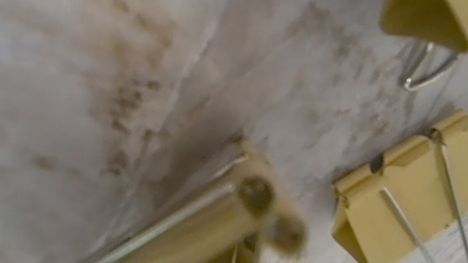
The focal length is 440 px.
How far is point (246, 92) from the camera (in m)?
0.084
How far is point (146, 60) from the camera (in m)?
0.068
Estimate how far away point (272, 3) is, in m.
0.074
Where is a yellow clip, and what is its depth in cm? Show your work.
Position in the image: (370, 231)
Opposite edges: (387, 152), (441, 231)
Size in pixels = √((441 - 387)² + (231 - 152)²) = 96 px
True size ≈ 2.8 cm
Distance = focal length × true size / size in pixels = 440 × 2.8 / 96 = 12.8 cm
